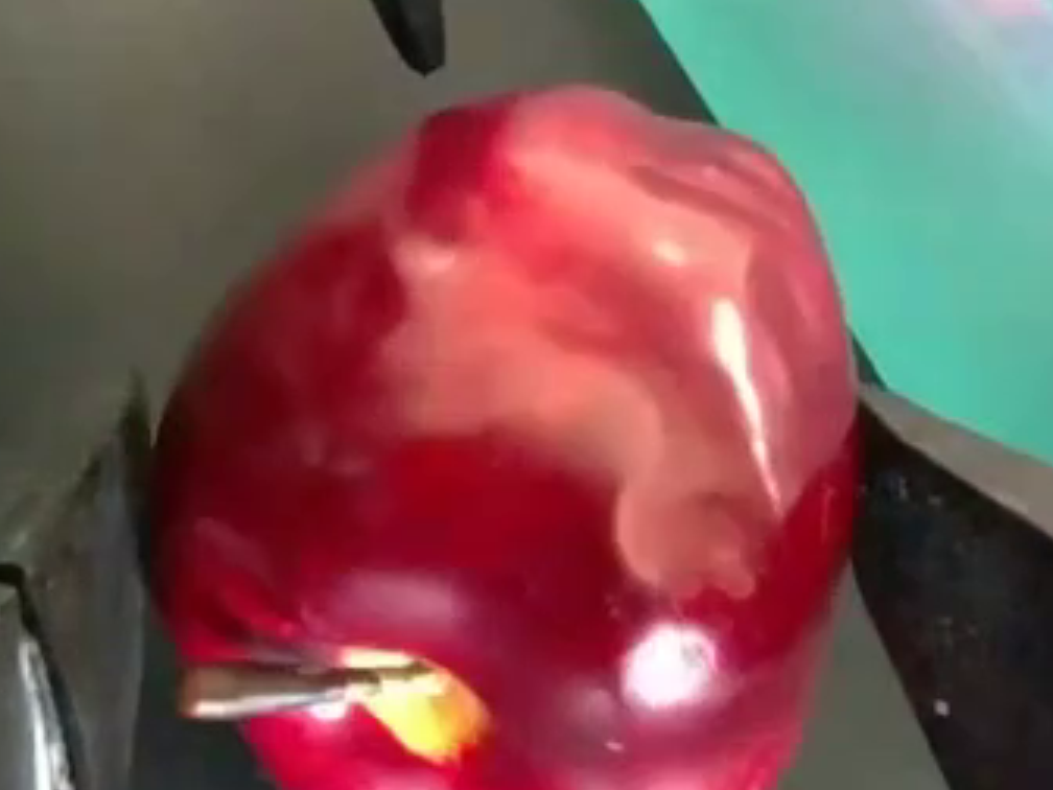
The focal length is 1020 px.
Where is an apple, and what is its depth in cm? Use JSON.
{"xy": [515, 452], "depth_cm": 8.0}
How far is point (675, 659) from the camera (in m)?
0.077
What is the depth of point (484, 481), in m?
0.079
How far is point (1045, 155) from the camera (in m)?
0.126
